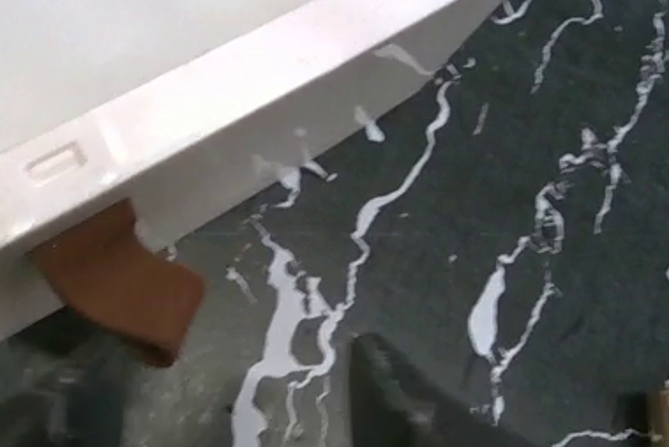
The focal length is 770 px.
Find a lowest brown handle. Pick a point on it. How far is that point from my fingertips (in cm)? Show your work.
Where the fingertips would meet: at (232, 349), depth ≈ 14.9 cm
Lowest brown handle: at (124, 287), depth ≈ 14.7 cm
Forward = object depth - fingertip depth = 14.7 - 14.9 = -0.2 cm
Right of the fingertips ≈ -2.1 cm
Down from the fingertips ≈ -1.2 cm
Total distance = √(forward² + right² + down²) = √((-0.2)² + (-2.1)² + (-1.2)²) = 2.4 cm
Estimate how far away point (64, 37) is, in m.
0.201
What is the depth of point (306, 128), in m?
0.178
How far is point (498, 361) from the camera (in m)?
0.217
